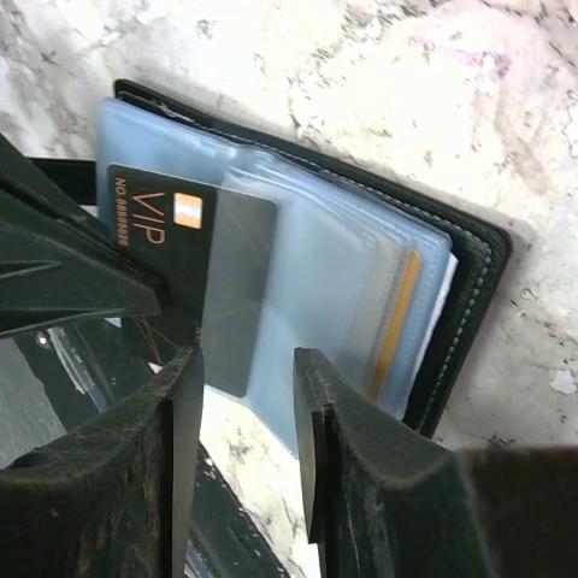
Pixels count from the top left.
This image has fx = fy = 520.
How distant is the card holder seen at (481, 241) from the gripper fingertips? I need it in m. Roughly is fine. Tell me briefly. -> It's 0.07 meters.
